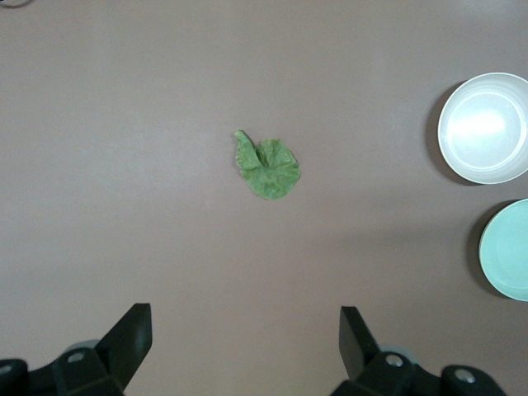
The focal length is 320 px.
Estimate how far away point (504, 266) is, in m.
0.608
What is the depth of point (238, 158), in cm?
60.8
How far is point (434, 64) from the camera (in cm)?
58.7
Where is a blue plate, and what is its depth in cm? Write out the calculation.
Location: (503, 252)
Opposite edges: (503, 209), (503, 294)
Size in pixels = 294 - 209 = 85 px
Physical size ~ 16.2 cm
Depth = focal length * physical size / size in pixels = 320 * 16.2 / 85 = 61.0 cm
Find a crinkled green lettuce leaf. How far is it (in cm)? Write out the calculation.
Location: (268, 165)
Opposite edges: (241, 175), (285, 147)
Size in pixels = sqrt((285 - 241)**2 + (175 - 147)**2) = 52 px
Physical size ~ 9.9 cm
Depth = focal length * physical size / size in pixels = 320 * 9.9 / 52 = 60.9 cm
